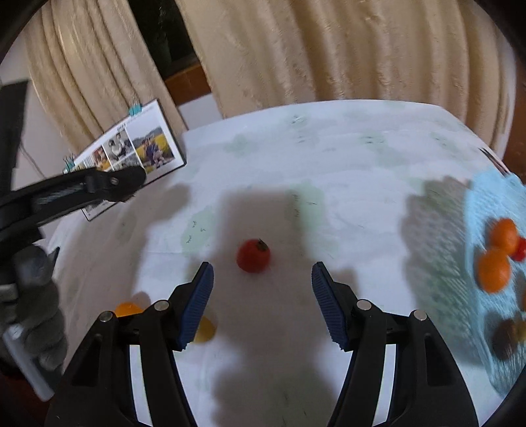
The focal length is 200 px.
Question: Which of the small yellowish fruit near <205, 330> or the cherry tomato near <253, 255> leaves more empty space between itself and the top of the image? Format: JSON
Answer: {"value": "the small yellowish fruit"}

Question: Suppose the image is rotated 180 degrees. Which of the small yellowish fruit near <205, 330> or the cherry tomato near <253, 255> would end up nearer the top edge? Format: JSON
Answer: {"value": "the small yellowish fruit"}

